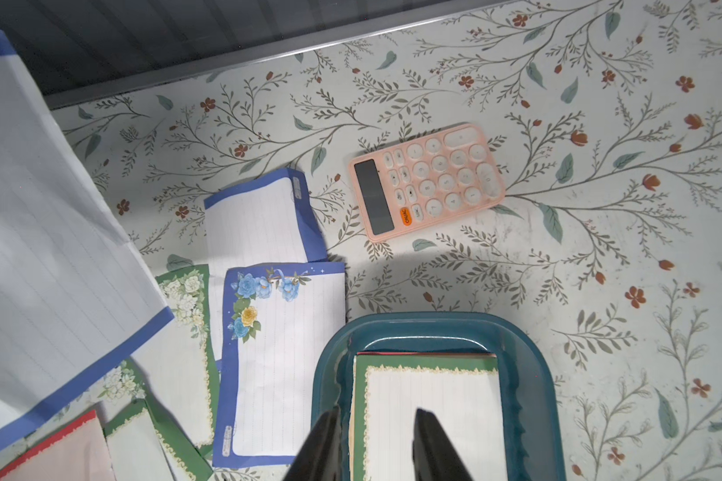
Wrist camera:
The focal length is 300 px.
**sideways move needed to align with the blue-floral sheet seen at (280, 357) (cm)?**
9.5 centimetres to the left

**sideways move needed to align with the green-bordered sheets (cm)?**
19.3 centimetres to the left

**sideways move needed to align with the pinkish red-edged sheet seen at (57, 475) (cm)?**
30.8 centimetres to the left

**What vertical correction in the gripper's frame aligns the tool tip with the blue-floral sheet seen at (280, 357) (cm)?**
11.3 centimetres down

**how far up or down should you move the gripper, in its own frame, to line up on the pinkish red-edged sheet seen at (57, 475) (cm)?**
20.9 centimetres down

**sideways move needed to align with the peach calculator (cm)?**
4.5 centimetres to the right

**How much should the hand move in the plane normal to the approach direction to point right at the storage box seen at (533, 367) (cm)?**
10.6 centimetres to the right and 6.8 centimetres down

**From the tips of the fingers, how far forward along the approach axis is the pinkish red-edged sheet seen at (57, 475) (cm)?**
about 10.0 centimetres

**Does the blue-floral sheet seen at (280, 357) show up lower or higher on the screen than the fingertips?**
higher

